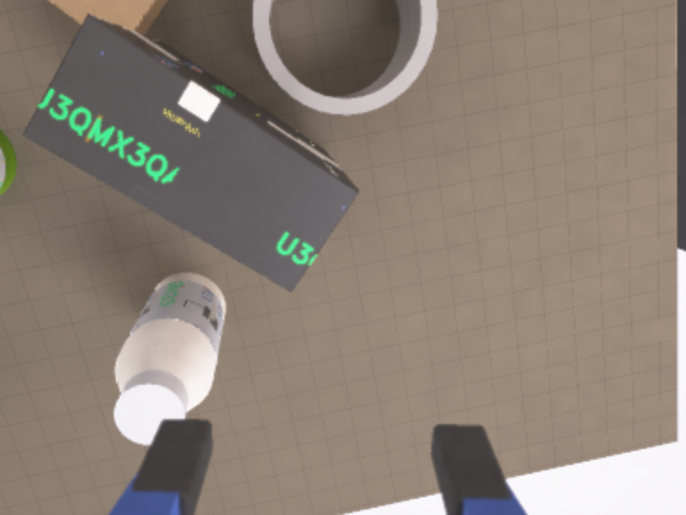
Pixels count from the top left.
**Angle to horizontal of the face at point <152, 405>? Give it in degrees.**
0°

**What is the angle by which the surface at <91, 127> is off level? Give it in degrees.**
0°

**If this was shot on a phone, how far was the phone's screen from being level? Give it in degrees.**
19°

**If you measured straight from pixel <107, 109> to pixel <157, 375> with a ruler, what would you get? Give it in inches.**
5 inches

